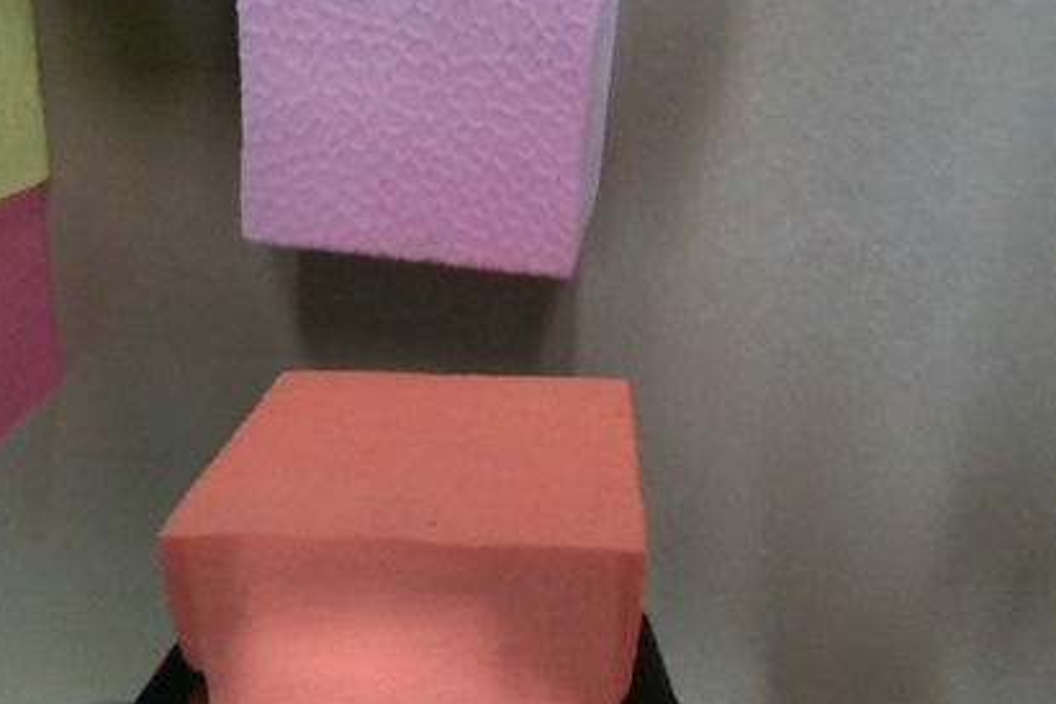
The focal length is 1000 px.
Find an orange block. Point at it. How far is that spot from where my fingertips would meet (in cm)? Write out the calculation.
Where the fingertips would meet: at (423, 690), depth ≈ 16.4 cm
Orange block: at (407, 553), depth ≈ 12.5 cm
Ahead = object depth − fingertip depth = 12.5 − 16.4 = -3.9 cm
Right of the fingertips ≈ 0.0 cm
Down from the fingertips ≈ -3.2 cm
Total distance = √(ahead² + right² + down²) = √((-3.9)² + 0.0² + (-3.2)²) = 5.0 cm
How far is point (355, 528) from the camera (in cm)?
12.7
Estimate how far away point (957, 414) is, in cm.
23.1
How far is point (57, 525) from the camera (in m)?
0.289
